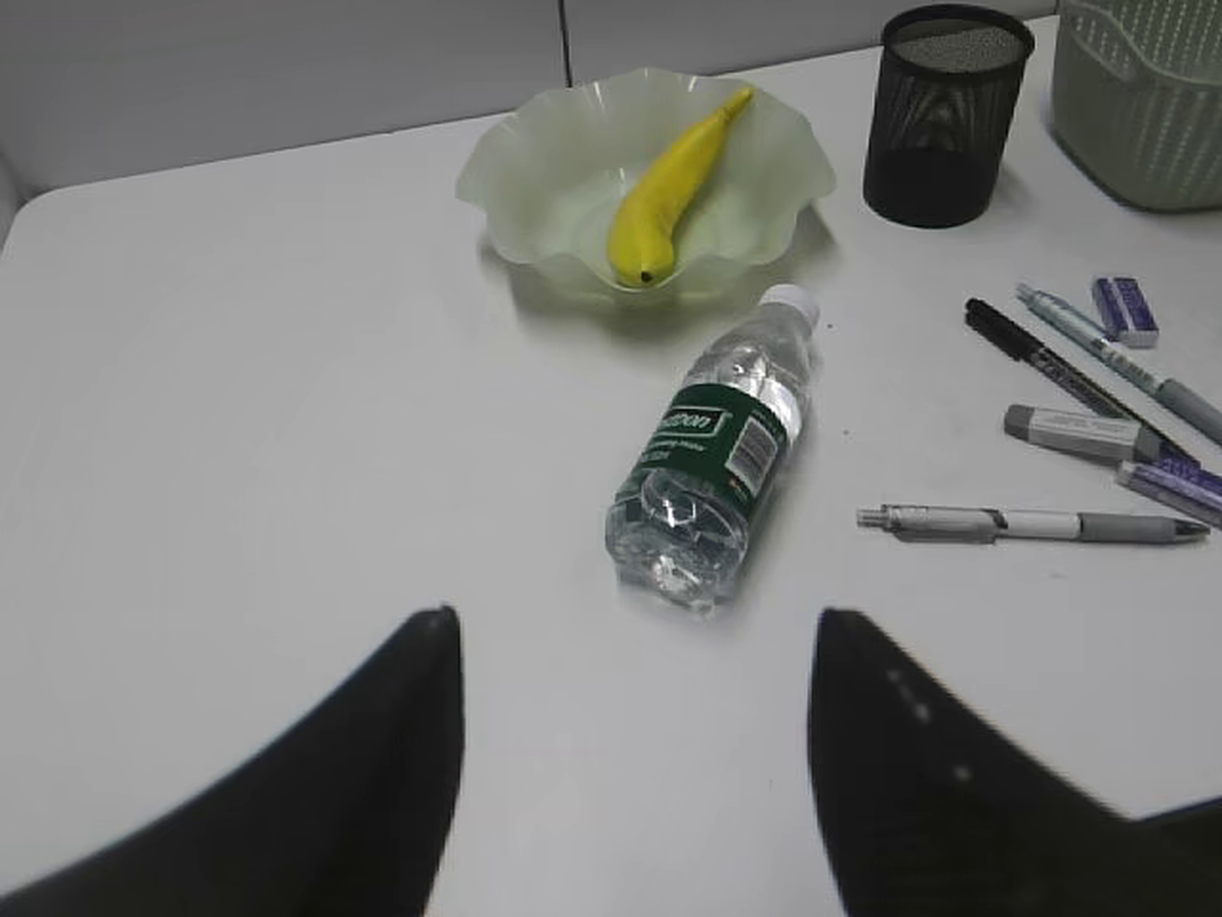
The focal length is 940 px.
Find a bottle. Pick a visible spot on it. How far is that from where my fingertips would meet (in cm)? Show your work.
Where the fingertips would meet: pixel (633, 699), depth ≈ 12.0 cm
Bottle: pixel (697, 482), depth ≈ 37.8 cm
Forward = object depth - fingertip depth = 37.8 - 12.0 = 25.8 cm
Right of the fingertips ≈ 3.2 cm
Down from the fingertips ≈ -1.1 cm
Straight-line distance = √(forward² + right² + down²) = √(25.8² + 3.2² + (-1.1)²) = 26.0 cm
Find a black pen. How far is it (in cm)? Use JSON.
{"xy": [1016, 342], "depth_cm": 48.7}
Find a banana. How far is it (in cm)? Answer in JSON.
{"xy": [638, 239], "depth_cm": 48.5}
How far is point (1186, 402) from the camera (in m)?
0.453
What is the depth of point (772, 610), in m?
0.397
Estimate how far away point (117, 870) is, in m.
0.065
